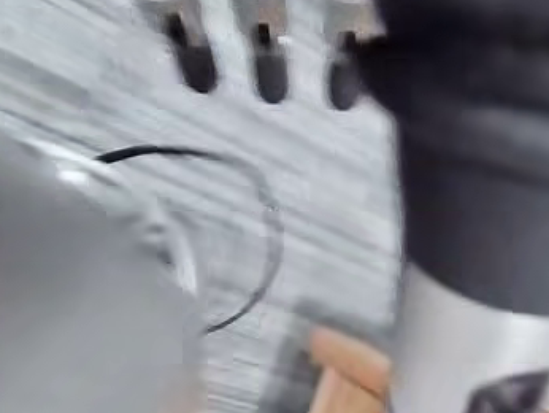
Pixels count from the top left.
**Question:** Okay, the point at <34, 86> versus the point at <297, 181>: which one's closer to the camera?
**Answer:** The point at <34, 86>, I think.

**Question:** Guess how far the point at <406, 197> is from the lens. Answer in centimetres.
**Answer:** I'd estimate 6.9 cm.

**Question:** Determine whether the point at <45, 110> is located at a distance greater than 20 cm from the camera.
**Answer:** Yes

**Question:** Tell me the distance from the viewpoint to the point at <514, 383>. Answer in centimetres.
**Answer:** It's 6.9 cm away.

